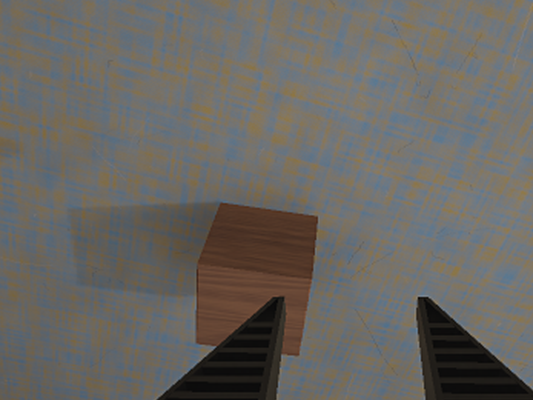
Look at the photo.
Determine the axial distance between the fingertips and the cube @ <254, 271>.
Approximately 57 mm.
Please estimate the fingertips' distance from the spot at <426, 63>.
Approximately 111 mm.
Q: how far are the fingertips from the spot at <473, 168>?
Approximately 117 mm.
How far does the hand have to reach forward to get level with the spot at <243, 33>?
Approximately 103 mm.
